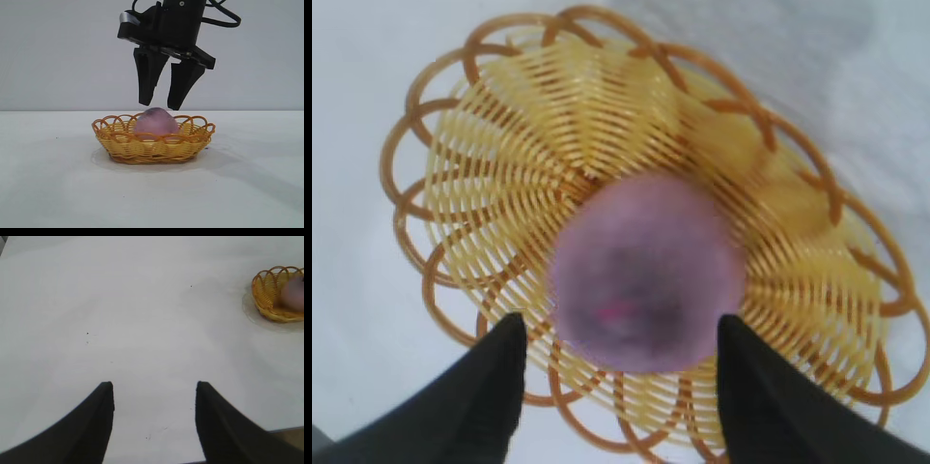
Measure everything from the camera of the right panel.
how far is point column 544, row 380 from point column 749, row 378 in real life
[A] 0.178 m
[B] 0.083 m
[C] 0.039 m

A

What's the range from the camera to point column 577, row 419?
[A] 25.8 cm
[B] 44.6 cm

A

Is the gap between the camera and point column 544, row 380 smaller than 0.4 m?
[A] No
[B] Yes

B

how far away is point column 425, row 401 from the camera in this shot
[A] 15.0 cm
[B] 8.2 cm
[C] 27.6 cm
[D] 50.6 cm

B

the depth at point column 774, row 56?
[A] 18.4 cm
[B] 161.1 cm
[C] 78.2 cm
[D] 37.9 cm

A

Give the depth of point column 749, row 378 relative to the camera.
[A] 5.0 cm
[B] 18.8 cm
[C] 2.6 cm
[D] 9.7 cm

D

